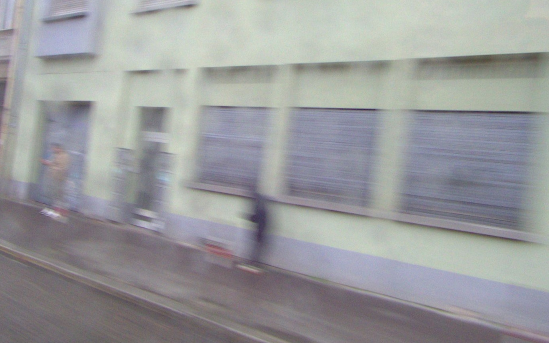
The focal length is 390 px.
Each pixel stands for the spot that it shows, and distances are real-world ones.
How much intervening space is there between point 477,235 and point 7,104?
40.9ft

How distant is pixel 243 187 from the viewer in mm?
7657

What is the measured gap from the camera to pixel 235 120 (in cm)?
790

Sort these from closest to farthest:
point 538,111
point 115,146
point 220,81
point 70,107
point 538,111 < point 220,81 < point 115,146 < point 70,107

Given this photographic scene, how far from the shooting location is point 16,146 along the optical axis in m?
11.1

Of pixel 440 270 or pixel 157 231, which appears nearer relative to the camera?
pixel 440 270

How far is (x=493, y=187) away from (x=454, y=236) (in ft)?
2.83

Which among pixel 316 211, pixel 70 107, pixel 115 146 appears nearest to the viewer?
pixel 316 211

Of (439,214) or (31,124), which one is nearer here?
(439,214)

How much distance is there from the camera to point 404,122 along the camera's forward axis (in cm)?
631

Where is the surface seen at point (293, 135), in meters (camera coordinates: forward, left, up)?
(7.26, -0.34, 0.63)

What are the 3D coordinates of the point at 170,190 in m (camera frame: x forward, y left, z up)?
(8.21, 2.22, -0.40)

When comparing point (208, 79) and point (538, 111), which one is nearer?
point (538, 111)

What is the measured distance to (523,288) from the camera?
210 inches

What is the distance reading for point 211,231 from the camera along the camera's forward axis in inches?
301

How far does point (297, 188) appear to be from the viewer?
714cm

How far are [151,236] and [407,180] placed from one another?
16.8 ft

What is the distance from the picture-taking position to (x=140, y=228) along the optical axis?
346 inches

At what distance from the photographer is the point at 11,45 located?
460 inches

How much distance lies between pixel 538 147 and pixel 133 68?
7.97 m

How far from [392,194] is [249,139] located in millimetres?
2882

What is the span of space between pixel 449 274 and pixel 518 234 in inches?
39.4

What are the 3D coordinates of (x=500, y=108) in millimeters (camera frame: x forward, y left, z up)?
(5802, -3165, 854)
